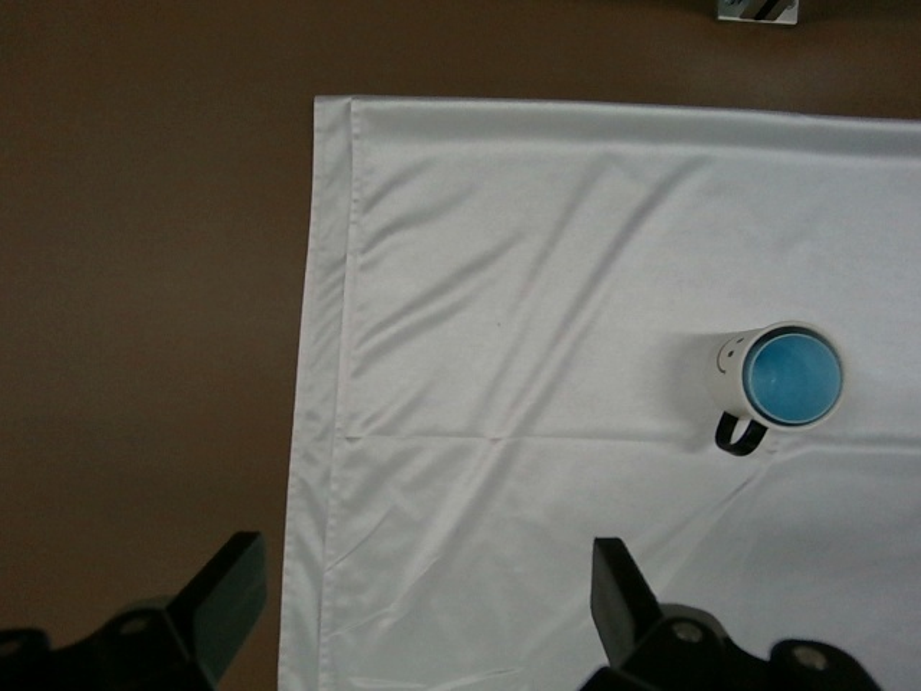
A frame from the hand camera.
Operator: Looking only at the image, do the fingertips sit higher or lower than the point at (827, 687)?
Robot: higher
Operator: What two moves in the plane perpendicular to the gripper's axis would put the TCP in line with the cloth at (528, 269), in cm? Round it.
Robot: right: 7 cm; up: 11 cm
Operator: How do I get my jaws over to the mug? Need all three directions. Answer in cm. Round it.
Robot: right: 27 cm; up: 1 cm; forward: 31 cm
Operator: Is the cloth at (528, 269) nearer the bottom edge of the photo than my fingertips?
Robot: no
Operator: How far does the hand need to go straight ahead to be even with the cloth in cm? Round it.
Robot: about 41 cm
